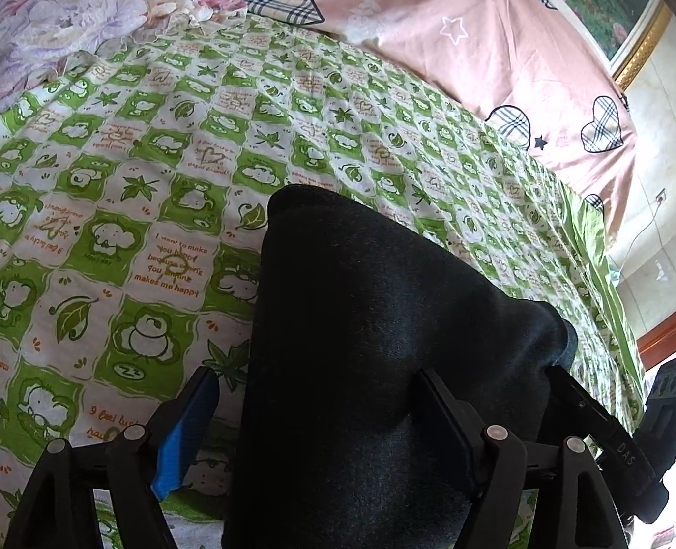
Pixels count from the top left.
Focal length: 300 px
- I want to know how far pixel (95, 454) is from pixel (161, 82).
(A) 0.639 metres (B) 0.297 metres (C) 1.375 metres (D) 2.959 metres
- B
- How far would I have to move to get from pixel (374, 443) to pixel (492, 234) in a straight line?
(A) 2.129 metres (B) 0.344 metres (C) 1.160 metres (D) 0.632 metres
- B
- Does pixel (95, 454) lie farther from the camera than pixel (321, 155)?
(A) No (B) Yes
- A
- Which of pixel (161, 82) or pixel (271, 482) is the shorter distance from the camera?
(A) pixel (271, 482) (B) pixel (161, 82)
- A
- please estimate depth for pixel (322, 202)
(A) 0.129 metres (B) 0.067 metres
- A
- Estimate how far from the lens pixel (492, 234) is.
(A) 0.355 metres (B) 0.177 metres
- A
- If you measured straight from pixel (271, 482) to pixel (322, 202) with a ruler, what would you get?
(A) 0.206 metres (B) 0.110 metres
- B
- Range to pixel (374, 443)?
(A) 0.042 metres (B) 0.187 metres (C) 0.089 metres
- C
